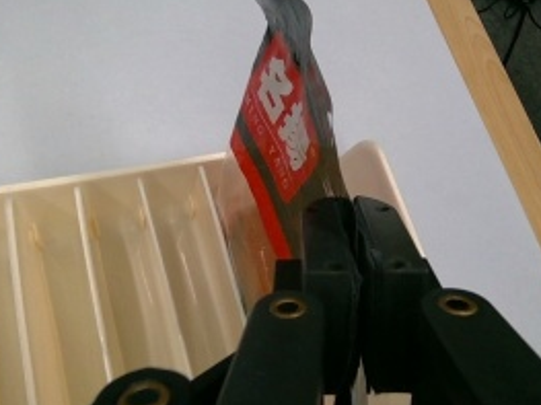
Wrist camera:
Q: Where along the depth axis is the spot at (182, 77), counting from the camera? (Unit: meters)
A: It's roughly 0.277 m from the lens.
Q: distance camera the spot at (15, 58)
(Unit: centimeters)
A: The spot at (15, 58) sits about 25.4 cm away.
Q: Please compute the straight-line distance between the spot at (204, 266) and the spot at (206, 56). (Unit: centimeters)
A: Just about 13.4 cm.
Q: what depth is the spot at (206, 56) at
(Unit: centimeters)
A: Roughly 28.6 cm from the viewpoint.
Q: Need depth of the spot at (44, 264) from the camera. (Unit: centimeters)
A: Looks like 22.1 cm.
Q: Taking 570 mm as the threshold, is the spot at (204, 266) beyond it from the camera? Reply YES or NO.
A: NO
